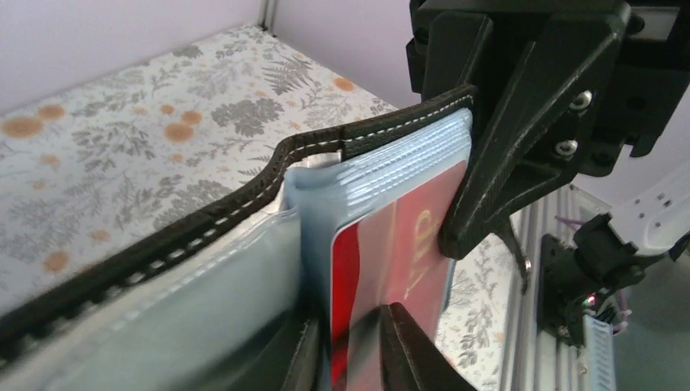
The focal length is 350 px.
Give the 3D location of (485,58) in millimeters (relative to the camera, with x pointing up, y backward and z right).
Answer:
(47, -120, 48)

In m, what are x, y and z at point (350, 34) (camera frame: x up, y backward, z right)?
(0.357, -0.786, 0.009)

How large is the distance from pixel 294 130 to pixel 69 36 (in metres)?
0.333

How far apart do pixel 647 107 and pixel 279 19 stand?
0.854 metres

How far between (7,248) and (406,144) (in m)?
0.449

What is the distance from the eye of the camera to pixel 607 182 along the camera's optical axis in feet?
2.442

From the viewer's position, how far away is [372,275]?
87mm

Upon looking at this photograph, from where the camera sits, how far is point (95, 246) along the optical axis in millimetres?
379

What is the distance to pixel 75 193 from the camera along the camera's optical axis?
41.0cm

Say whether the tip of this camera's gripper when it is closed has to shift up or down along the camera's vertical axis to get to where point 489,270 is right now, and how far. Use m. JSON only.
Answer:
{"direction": "down", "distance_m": 0.083}

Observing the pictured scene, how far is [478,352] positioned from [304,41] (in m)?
0.742

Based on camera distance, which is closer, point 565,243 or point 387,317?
point 387,317

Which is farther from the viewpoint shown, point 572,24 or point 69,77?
point 69,77

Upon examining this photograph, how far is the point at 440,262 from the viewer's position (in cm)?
11.2

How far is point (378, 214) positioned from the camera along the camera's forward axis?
0.266ft

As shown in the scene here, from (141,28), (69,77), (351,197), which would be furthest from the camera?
(141,28)

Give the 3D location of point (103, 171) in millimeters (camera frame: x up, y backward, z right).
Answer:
(29, -440, -306)

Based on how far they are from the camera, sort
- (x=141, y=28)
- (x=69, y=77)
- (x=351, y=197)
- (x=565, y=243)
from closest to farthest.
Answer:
(x=351, y=197) → (x=69, y=77) → (x=141, y=28) → (x=565, y=243)

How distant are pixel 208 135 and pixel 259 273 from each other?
20.24 inches

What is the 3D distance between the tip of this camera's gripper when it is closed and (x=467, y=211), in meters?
0.046

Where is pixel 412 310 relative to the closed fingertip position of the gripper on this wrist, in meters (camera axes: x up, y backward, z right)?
(-0.002, -0.014, 0.019)

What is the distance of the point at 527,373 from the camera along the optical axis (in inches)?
17.54

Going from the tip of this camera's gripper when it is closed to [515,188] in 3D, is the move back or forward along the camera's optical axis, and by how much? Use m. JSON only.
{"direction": "forward", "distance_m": 0.031}

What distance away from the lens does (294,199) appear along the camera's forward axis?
0.248ft

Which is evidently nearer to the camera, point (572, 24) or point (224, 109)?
point (572, 24)

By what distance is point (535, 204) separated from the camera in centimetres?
69.1

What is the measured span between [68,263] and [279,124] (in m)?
0.356
